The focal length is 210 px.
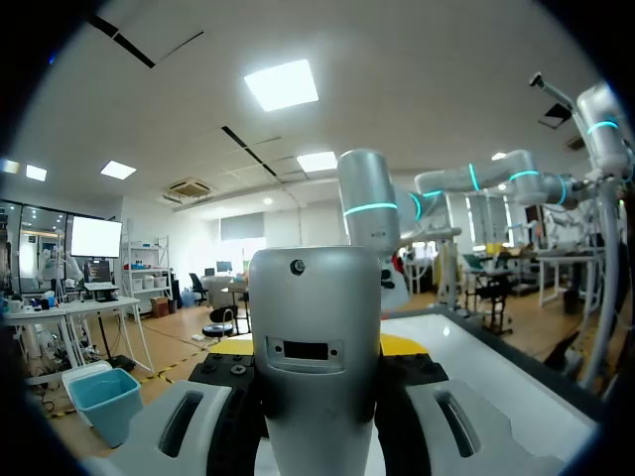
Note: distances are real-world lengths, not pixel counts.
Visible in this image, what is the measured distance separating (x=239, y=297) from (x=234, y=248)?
54.83 inches

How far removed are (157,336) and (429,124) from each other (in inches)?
188.98

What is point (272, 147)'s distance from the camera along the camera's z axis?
8.990ft

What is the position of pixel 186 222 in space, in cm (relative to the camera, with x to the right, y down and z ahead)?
(-362.0, -60.6, 471.6)

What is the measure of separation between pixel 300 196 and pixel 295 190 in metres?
0.366

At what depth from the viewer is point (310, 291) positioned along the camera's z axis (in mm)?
66

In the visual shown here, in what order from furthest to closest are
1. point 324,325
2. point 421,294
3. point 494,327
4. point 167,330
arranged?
point 421,294, point 167,330, point 494,327, point 324,325

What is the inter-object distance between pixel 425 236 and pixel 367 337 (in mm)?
1964

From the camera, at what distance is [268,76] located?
4.422 feet

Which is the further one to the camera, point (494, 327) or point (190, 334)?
point (190, 334)

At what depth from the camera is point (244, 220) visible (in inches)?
206.64

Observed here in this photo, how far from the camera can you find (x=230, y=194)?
4.263m

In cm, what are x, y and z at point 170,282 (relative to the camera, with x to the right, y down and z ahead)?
(-344.6, 83.0, 379.9)

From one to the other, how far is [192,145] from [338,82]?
6.605ft

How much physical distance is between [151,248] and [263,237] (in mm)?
2826

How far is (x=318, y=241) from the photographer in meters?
5.019

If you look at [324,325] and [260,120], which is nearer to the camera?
[324,325]

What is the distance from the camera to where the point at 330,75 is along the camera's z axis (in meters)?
1.489

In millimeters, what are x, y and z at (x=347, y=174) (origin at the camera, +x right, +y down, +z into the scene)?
(44, -125, 351)

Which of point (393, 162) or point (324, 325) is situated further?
point (393, 162)

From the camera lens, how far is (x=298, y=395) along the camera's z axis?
0.206 ft

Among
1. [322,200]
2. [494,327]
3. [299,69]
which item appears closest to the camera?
[299,69]

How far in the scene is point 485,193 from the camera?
3.675 m
